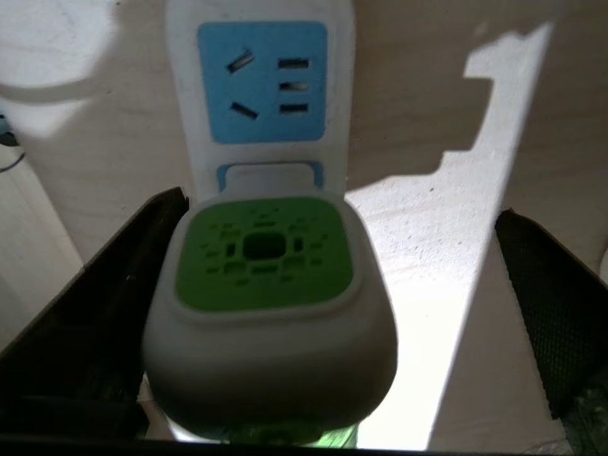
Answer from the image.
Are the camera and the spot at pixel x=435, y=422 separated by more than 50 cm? no
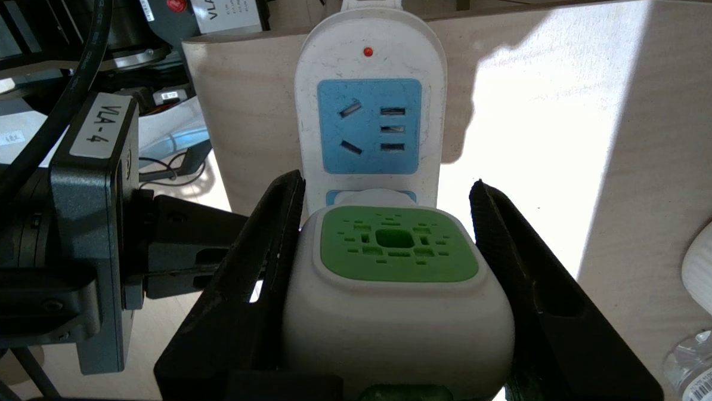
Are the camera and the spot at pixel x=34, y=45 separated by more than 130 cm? no
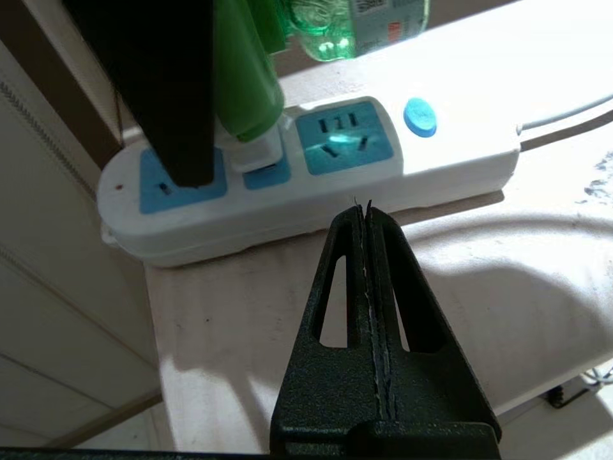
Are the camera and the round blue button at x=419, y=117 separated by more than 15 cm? yes
